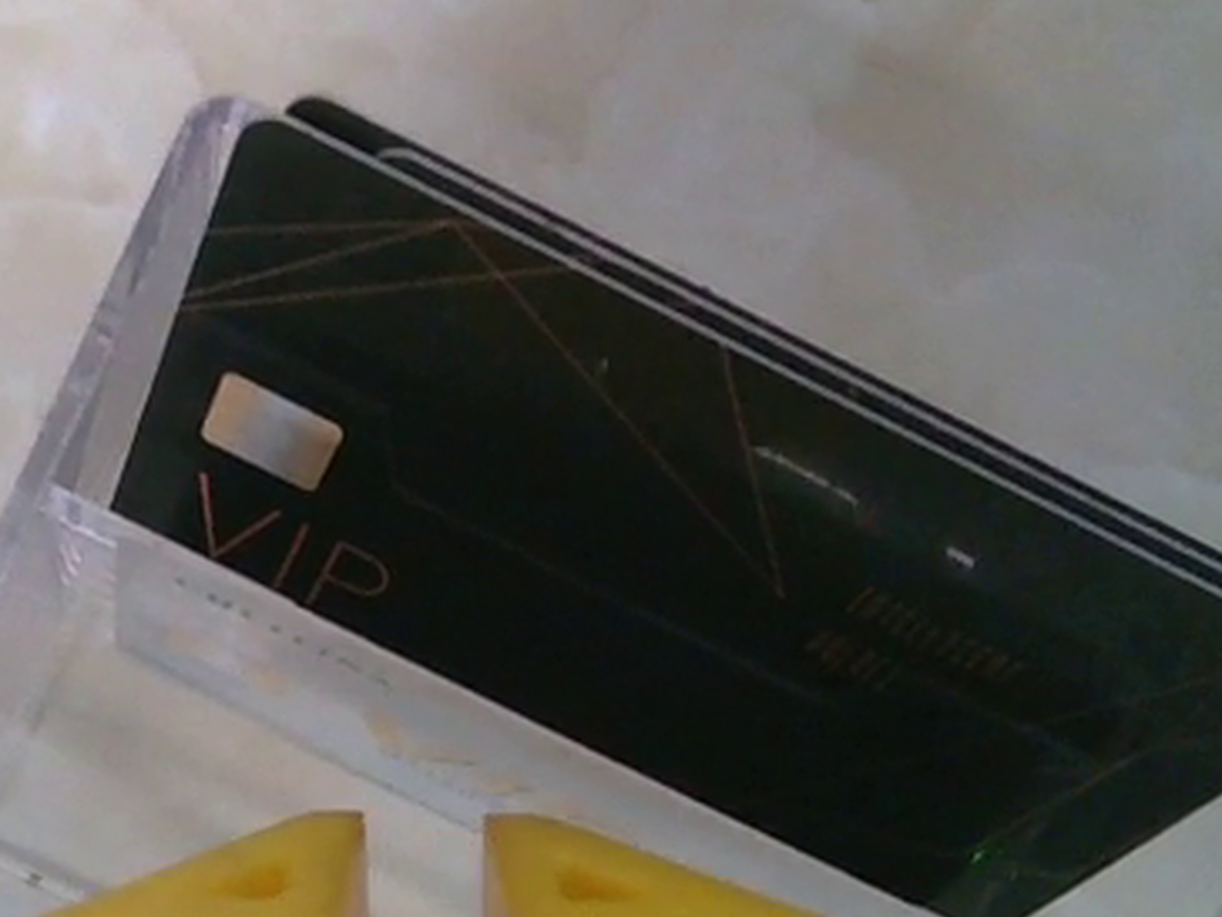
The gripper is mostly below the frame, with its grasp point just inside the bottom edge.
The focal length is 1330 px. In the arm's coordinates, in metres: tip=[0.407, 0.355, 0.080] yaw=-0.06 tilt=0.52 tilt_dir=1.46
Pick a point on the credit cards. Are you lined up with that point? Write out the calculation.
Credit cards: pixel (689, 535)
Going straight down, the gripper lands at: (407, 708)
Gap right in the picture ≈ 0.022 m
Gap up in the picture ≈ 0.024 m
Picture right, in the arm's axes = (cos(yaw), sin(yaw)) = (cos(-0.06), sin(-0.06)) = (0.998, -0.060)
Picture up, in the arm's axes = (-sin(yaw), cos(yaw)) = (0.060, 0.998)
Move = gap right * picture right + gap up * picture up = 0.022 * (0.998, -0.060) + 0.024 * (0.060, 0.998) = (0.023, 0.023) m
Goal = tip + move = (0.407, 0.355) + (0.023, 0.023) = (0.430, 0.378) m
Distance to move = sqrt(0.023^2 + 0.023^2) = 0.033 m
Lined up (within 0.02 m)? 0.033 >= 0.02, so no
